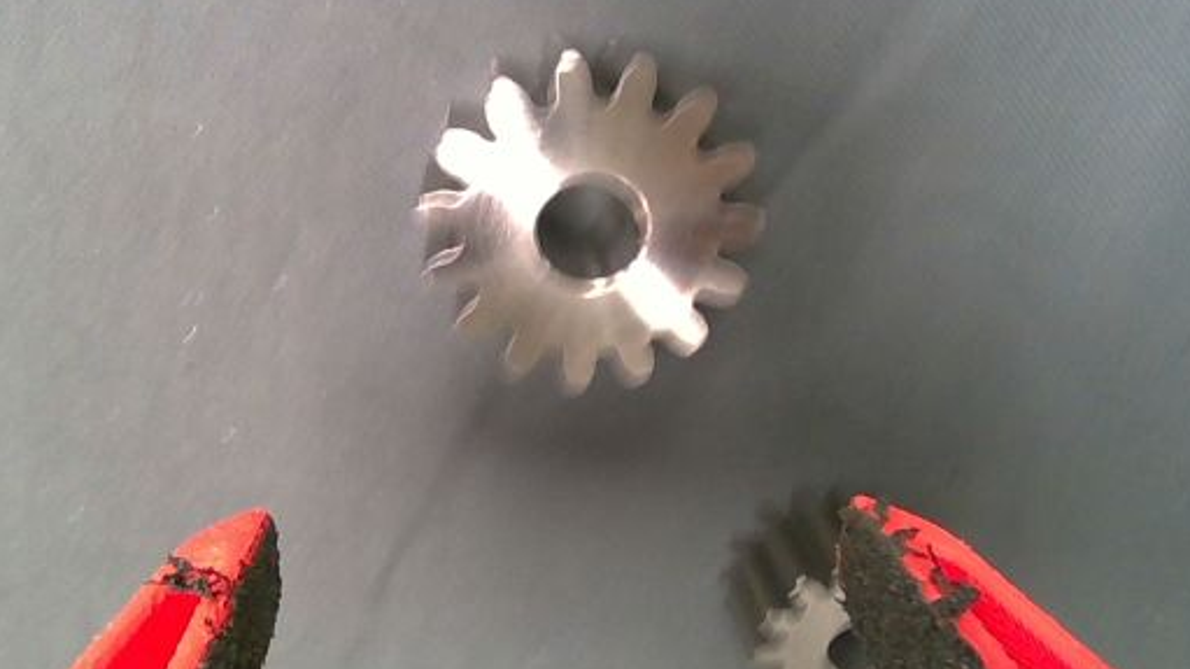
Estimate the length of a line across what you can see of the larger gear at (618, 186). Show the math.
Physical span: about 5.5 cm
Edges: (486, 333), (709, 88)
Span in pixels = sqrt((709 - 486)^2 + (333 - 88)^2) = 331 px
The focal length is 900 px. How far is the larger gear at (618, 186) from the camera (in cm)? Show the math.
Depth = focal length * physical span / span in pixels = 900 * 5.5 / 331 = 15.0 cm
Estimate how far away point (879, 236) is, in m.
0.158
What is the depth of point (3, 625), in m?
0.174
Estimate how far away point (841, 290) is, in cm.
16.0
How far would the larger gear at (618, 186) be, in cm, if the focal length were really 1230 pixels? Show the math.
Depth = focal length * physical span / span in pixels = 1230 * 5.5 / 331 = 20.4 cm
